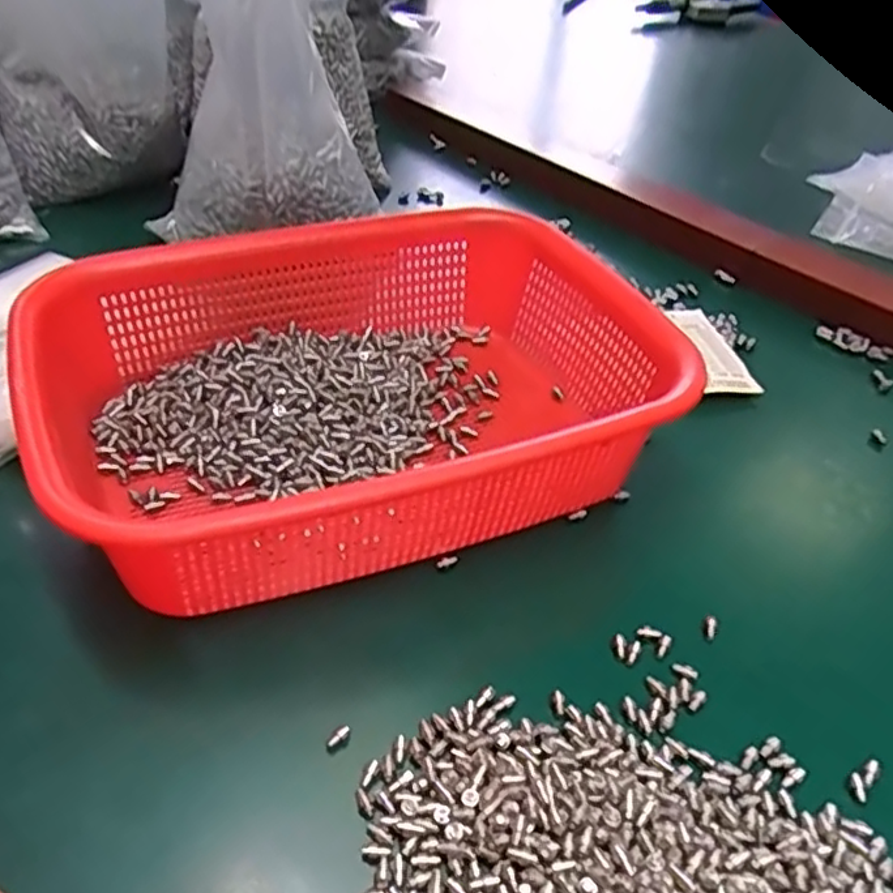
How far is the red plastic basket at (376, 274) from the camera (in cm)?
37.1
